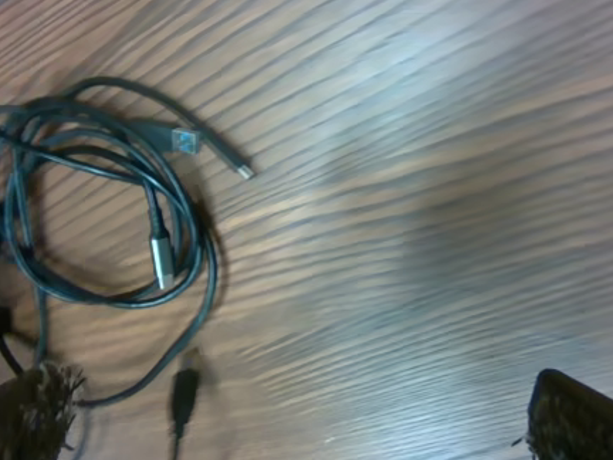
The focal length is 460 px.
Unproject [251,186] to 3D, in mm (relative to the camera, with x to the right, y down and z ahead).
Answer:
(-29, -23, 245)

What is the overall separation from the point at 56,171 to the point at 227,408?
177mm

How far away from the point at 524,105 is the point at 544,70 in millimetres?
16

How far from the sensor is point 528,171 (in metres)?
0.209

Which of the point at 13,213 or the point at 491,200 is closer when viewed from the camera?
the point at 491,200

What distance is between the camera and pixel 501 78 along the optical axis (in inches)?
7.98

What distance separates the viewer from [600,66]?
192 millimetres

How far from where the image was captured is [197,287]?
0.269 metres

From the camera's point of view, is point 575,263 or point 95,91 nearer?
point 575,263

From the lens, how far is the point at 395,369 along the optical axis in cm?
25.0

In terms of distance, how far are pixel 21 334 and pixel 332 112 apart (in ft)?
0.850

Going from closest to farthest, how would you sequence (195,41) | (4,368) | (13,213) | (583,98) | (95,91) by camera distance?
(583,98), (195,41), (95,91), (13,213), (4,368)

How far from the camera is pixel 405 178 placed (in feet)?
0.735

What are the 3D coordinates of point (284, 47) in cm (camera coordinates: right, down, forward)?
(-1.1, -8.9, 22.3)

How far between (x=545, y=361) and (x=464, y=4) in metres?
0.174

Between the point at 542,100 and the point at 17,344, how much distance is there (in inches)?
13.85

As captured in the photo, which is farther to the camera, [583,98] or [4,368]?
[4,368]

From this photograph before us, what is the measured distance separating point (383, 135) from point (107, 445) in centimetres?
27.8

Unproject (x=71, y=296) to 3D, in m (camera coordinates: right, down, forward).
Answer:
(-0.147, 0.041, 0.288)

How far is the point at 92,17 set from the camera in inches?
9.64

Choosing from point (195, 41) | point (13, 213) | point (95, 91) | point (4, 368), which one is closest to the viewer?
point (195, 41)

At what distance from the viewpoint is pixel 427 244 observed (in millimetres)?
229

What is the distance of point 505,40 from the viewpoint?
0.652ft
